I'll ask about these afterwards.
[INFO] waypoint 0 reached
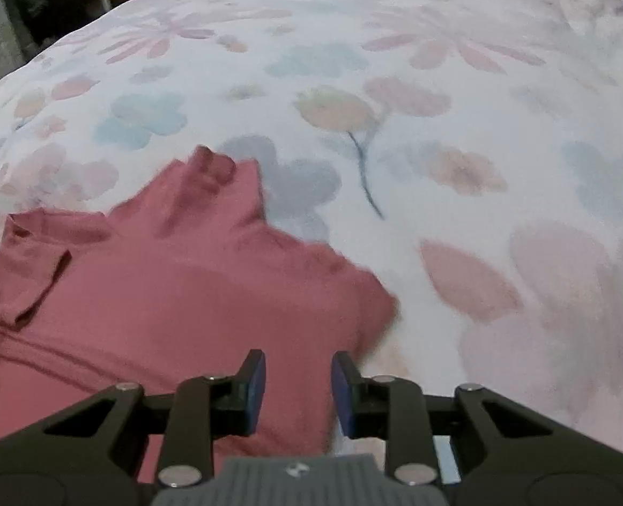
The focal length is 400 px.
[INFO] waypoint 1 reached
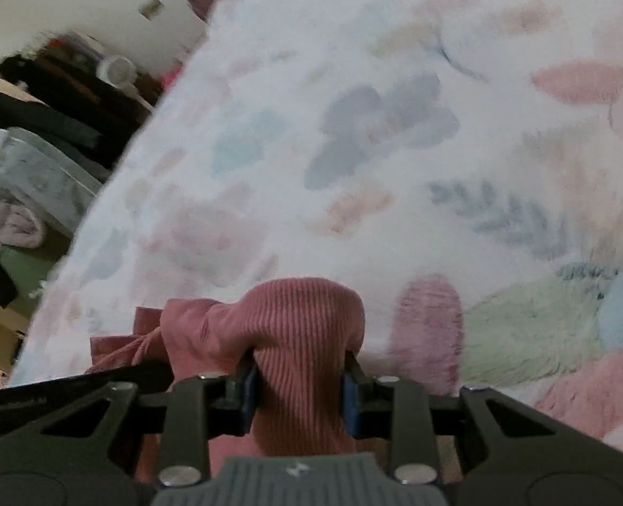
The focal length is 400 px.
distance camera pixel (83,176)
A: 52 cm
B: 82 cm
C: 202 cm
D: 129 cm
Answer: C
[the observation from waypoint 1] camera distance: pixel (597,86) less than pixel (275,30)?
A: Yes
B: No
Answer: A
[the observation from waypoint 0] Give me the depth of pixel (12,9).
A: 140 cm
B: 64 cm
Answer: A
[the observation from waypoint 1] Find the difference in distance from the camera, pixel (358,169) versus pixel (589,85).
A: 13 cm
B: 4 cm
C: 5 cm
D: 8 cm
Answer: A
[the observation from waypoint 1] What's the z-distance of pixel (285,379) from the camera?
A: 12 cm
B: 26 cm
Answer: A
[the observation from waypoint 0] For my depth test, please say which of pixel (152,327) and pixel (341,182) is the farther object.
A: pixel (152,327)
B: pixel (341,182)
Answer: B
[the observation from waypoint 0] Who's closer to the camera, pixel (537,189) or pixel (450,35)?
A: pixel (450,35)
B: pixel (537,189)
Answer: B
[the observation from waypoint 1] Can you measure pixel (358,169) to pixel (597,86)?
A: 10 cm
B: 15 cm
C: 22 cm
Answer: C
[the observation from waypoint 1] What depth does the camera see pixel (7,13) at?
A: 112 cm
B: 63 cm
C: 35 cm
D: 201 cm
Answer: D
